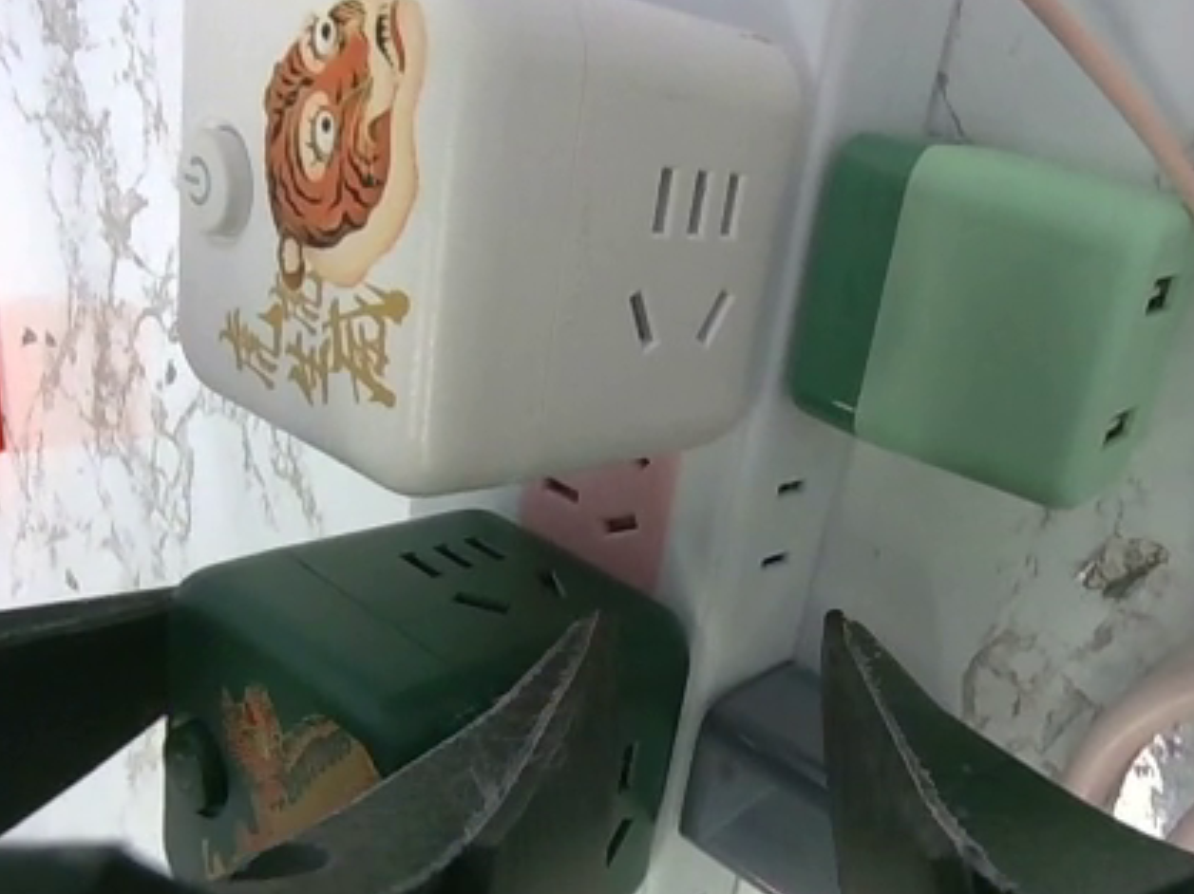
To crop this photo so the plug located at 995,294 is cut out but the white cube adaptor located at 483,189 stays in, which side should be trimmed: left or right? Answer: right
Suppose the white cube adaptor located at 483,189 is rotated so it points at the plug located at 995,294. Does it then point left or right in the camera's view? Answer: right
